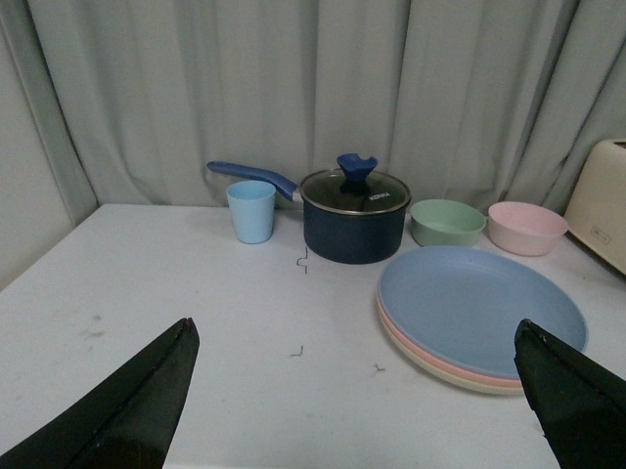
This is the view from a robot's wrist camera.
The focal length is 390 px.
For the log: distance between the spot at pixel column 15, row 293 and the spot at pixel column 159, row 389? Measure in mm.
566
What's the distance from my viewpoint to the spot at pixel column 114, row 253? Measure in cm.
59.6
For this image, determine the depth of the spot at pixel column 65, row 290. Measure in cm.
52.1
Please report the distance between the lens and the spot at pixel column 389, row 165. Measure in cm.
65.8
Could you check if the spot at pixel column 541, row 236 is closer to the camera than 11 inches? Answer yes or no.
No.
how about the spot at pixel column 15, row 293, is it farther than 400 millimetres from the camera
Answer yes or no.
Yes.
